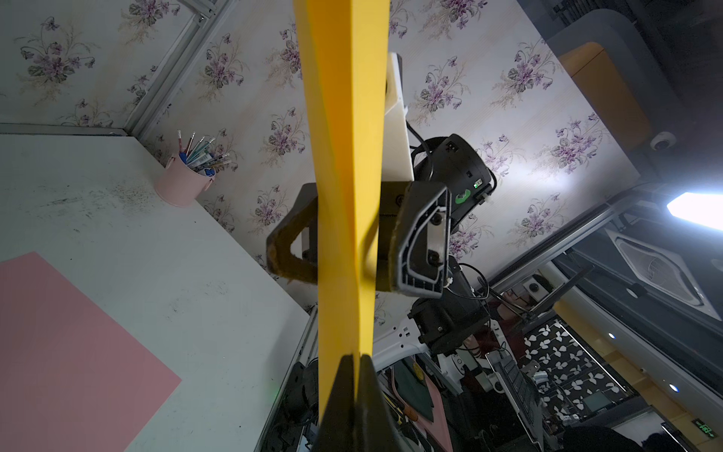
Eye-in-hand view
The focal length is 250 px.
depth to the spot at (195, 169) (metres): 0.667
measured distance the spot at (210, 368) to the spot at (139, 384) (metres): 0.112
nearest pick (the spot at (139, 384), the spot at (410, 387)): spot at (139, 384)
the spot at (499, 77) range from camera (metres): 0.642
